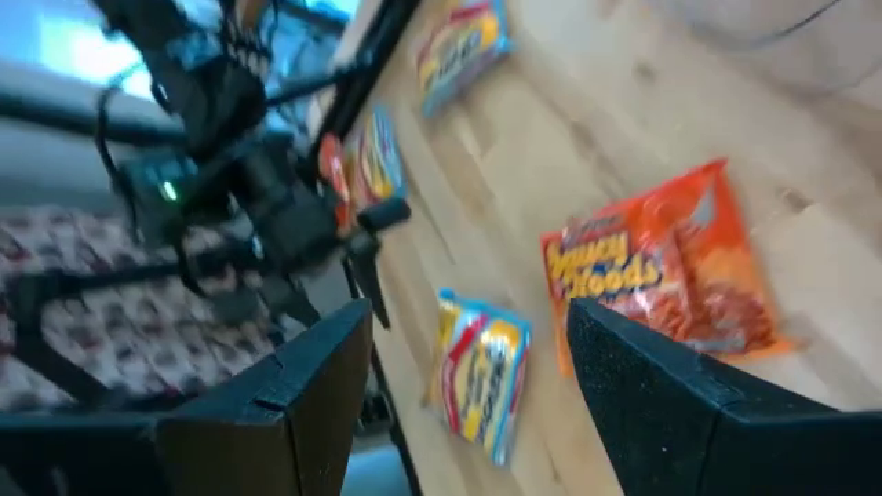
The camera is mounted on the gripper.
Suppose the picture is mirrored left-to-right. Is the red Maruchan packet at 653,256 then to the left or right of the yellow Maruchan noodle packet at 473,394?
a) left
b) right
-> a)
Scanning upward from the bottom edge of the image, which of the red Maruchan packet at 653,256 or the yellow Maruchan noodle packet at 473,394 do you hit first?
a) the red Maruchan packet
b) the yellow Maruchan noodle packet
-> b)
